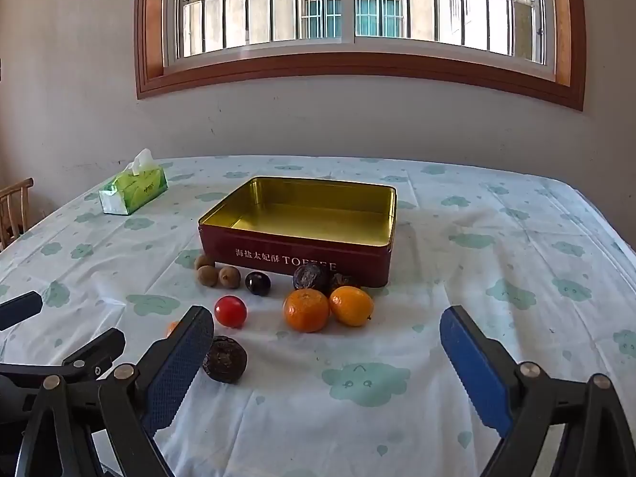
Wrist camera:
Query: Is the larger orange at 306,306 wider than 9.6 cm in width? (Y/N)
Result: N
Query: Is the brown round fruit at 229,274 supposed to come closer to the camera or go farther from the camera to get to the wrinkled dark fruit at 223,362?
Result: Closer
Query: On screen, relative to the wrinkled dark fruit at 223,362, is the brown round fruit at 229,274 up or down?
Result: Up
